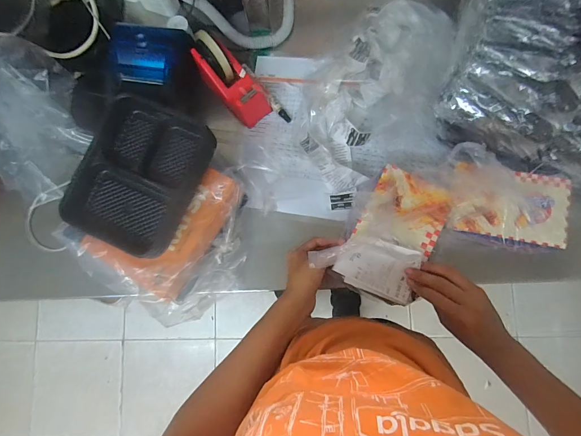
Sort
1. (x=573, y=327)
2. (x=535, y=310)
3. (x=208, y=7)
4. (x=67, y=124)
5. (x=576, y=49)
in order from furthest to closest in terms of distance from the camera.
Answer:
(x=535, y=310) > (x=573, y=327) > (x=208, y=7) > (x=67, y=124) > (x=576, y=49)

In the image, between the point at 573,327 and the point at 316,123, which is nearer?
the point at 316,123

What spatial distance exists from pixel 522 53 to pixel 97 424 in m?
1.702

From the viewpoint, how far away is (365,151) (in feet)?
1.900

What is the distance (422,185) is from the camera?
0.463m

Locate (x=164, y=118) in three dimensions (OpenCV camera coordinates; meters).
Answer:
(-0.196, -0.155, 0.494)

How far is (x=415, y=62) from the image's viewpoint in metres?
0.518

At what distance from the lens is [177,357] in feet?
4.198

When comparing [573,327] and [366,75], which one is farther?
[573,327]

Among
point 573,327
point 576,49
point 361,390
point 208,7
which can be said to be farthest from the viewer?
point 573,327

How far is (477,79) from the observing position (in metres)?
0.471

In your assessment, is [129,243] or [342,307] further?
[342,307]

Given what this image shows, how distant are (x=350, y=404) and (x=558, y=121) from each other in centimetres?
48.0

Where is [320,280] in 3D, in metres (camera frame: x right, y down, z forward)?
(0.042, 0.086, 0.439)

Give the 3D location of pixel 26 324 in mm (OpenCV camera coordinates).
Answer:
(-1116, 447, 1325)

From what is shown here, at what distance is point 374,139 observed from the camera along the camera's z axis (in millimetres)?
568

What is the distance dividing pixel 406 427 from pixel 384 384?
0.241ft

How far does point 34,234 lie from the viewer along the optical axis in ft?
2.037

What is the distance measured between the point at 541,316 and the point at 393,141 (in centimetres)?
127.6

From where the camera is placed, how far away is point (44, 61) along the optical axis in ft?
1.928

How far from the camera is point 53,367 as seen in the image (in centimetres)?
129.6

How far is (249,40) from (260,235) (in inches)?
14.23

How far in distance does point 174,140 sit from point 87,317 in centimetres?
117.6
